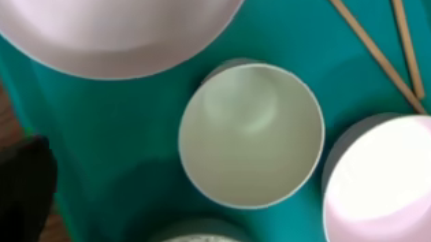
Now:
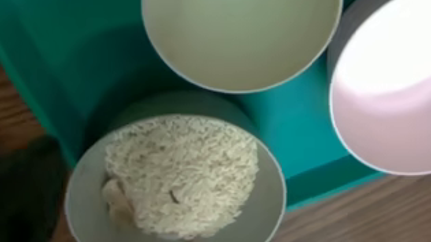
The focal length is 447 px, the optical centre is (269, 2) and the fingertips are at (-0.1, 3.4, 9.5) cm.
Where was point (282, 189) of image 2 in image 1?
out of view
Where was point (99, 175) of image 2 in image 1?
out of view
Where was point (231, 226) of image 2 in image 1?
out of view
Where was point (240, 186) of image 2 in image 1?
out of view
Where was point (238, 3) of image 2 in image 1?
[246, 140]
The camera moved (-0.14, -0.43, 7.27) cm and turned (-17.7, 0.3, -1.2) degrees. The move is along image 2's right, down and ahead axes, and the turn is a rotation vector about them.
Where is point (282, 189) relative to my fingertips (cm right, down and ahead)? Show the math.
Same point in image 1: out of view, so can't triangulate
Estimated depth ~ 25.5 cm
Right of the camera = (x - centre x) * depth / focal length = (282 - 269) * 25.5 / 447 = 0.7 cm
Down from the camera = (y - centre y) * depth / focal length = (189 - 2) * 25.5 / 447 = 10.7 cm
Offset = (right, down, depth) - fingertips = (0.7, 10.7, 25.5) - (-0.1, 3.4, 9.5) = (0.8, 7.3, 16.0) cm
Between the fingers? no
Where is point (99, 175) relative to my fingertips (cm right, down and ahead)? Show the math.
Same point in image 1: out of view, so can't triangulate
Estimated depth ~ 26.5 cm
Right of the camera ~ -10.2 cm
Down from the camera ~ 10.4 cm
Offset = (right, down, depth) - fingertips = (-10.2, 10.4, 26.5) - (-0.1, 3.4, 9.5) = (-10.1, 7.0, 17.0) cm
Between the fingers? no
